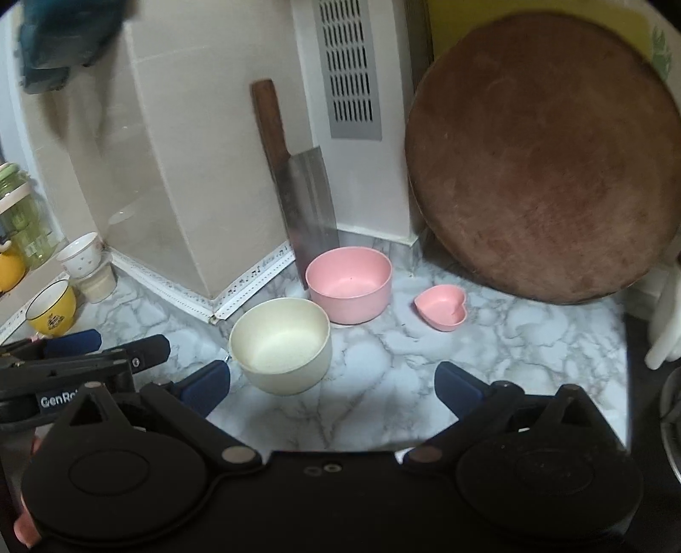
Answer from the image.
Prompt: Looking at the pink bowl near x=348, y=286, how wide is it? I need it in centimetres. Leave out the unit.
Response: 11

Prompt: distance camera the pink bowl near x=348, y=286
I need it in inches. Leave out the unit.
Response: 18

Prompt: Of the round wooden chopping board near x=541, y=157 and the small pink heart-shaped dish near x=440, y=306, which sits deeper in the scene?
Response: small pink heart-shaped dish

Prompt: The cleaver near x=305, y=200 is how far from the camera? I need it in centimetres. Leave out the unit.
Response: 43

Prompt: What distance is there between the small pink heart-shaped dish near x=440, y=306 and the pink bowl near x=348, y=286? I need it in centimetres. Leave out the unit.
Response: 14

